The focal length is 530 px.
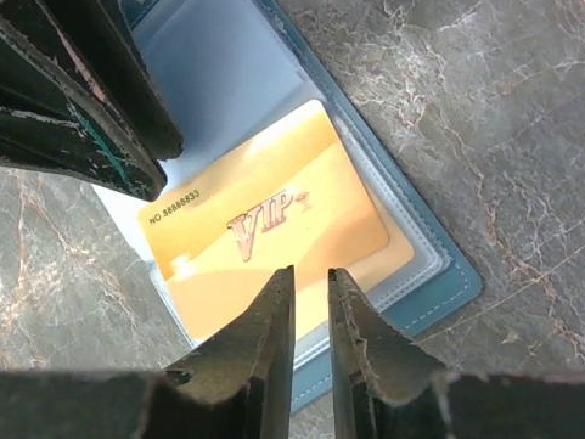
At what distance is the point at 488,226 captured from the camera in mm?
164

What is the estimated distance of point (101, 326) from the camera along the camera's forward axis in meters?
0.23

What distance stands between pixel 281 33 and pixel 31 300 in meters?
0.17

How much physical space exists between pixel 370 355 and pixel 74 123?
0.12 meters

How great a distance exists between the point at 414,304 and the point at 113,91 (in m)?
0.12

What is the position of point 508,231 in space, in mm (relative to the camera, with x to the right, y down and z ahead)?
(68, 4, 161)

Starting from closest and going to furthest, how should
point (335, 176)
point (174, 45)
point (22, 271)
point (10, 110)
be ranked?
point (10, 110)
point (335, 176)
point (174, 45)
point (22, 271)

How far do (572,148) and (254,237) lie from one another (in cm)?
10.6

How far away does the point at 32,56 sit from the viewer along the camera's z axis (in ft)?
0.43

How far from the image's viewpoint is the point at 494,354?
6.50 inches

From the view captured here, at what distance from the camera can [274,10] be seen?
186 mm

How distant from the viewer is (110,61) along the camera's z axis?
0.16 metres

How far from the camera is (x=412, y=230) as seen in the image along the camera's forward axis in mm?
167

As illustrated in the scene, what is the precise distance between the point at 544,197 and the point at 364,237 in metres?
0.06

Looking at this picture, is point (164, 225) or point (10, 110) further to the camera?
point (164, 225)

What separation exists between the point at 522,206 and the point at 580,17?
5.8cm

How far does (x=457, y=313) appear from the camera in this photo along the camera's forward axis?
169 millimetres

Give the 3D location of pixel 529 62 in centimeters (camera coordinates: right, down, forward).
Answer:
(7.2, -4.8, 15.6)

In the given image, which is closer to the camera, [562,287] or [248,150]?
[562,287]

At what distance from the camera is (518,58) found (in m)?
0.16

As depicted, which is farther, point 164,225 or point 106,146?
point 164,225

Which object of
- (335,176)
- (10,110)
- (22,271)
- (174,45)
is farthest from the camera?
(22,271)

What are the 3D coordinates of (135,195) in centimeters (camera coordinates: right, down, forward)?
(-5.2, -0.8, 17.7)
